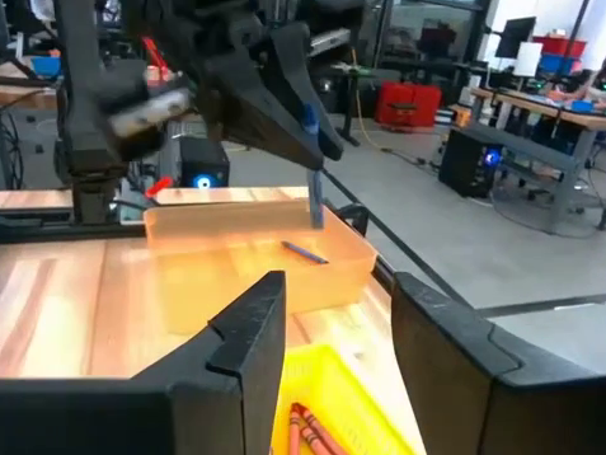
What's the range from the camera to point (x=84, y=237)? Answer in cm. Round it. Approximately 58 cm.
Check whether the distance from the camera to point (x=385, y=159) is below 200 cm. No.
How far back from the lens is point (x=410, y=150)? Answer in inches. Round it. Approximately 182 in.
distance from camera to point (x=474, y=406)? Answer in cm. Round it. Approximately 7 cm.
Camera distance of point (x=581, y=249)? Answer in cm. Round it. Approximately 279 cm.
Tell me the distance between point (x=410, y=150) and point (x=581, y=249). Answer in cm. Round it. Approximately 220 cm.
